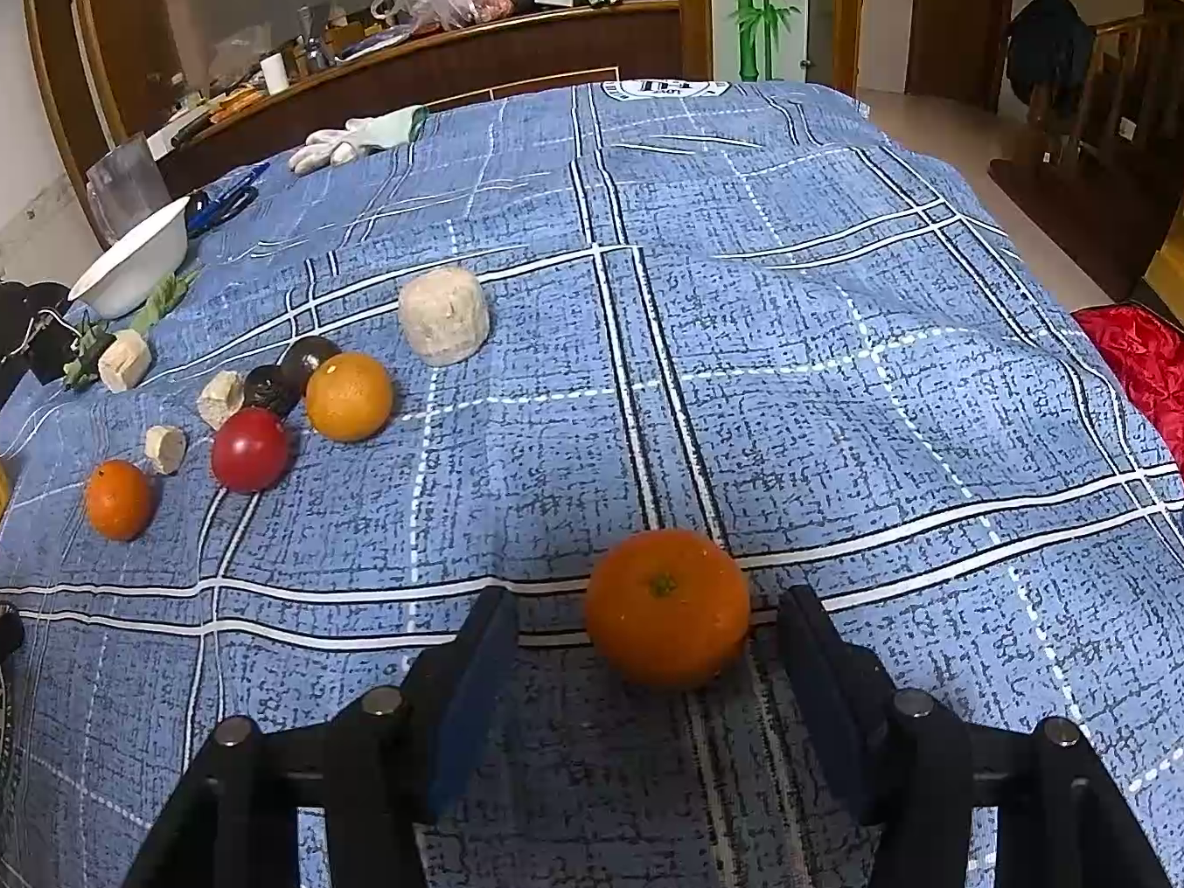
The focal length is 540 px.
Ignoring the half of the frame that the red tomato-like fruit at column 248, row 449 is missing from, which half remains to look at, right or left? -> Left.
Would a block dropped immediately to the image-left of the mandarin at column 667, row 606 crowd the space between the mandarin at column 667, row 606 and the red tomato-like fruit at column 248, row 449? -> Yes.
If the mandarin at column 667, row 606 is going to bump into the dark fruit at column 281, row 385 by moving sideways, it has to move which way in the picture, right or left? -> Left.
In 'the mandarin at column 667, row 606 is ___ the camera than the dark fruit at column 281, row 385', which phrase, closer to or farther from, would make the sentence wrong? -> Farther from.
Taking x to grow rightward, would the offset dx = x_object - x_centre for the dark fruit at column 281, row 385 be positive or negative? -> Negative.
